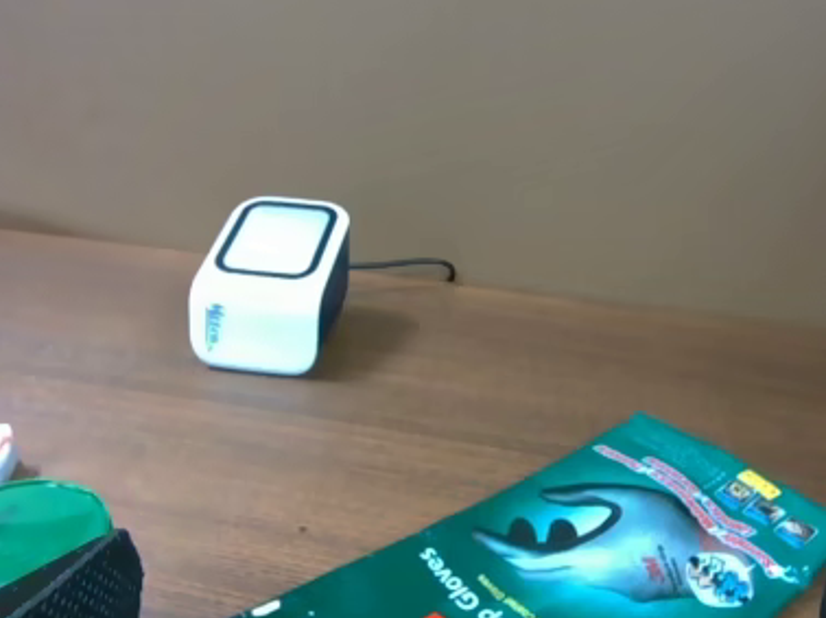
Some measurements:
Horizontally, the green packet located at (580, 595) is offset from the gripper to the right.
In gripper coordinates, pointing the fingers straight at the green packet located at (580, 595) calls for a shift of 1.6 inches right and 6.6 inches down.
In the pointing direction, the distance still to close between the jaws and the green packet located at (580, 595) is 6.2 inches.
